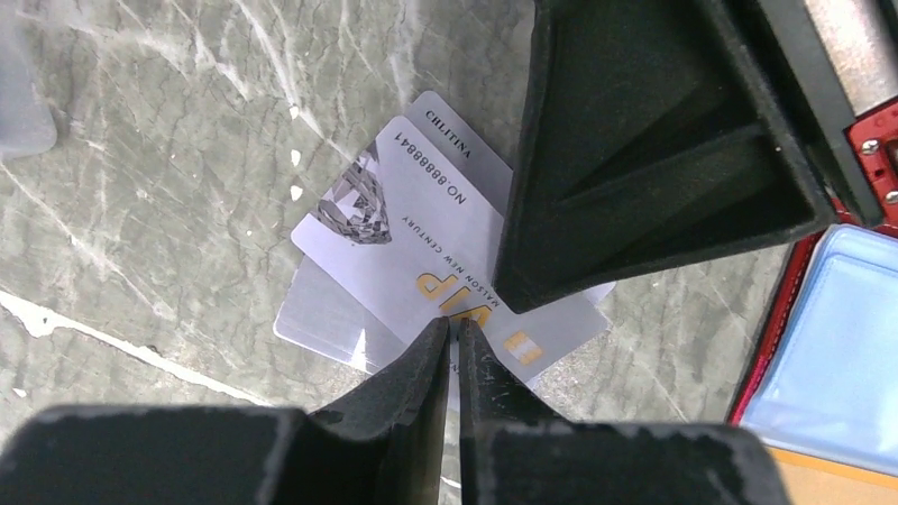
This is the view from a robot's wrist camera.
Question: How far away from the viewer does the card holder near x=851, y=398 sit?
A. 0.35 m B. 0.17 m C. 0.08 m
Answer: B. 0.17 m

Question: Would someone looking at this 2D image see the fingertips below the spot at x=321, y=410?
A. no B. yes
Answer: A. no

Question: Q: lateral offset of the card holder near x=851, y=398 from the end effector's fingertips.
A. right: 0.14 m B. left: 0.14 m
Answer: A. right: 0.14 m

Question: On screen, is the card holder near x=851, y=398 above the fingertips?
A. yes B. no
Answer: B. no

